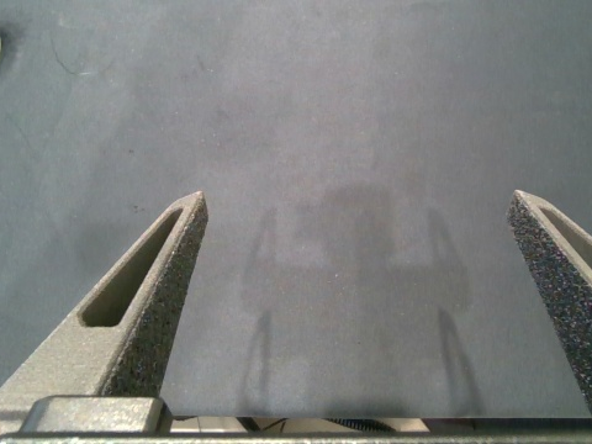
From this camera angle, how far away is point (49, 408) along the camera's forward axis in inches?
2.53

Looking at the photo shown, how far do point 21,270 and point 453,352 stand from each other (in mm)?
258

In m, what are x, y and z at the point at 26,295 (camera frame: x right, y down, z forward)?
(-0.159, 0.044, 0.246)

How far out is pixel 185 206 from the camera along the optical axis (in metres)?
0.12

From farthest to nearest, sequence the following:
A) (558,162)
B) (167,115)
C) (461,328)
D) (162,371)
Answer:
(167,115)
(558,162)
(461,328)
(162,371)

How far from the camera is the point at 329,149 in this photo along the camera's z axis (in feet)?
0.87

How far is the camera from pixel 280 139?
27.3cm

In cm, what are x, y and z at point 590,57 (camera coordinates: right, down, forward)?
(21.6, -12.1, 27.8)

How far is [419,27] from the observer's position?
303 mm

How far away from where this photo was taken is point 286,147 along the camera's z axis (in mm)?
270

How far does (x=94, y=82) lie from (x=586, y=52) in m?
0.37

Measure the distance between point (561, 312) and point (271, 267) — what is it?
6.50 inches

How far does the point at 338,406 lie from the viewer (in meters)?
0.20

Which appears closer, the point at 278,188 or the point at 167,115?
the point at 278,188

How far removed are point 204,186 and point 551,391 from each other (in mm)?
230

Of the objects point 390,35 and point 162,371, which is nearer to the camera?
point 162,371

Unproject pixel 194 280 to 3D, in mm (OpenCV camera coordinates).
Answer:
(-59, 34, 239)

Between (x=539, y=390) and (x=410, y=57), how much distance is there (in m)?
0.23

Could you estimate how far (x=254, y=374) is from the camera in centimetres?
21.5

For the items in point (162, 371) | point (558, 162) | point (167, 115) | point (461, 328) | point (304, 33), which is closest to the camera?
point (162, 371)

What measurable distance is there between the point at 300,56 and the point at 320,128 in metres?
0.07

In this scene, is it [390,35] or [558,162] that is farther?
[390,35]

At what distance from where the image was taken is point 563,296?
9.3 centimetres
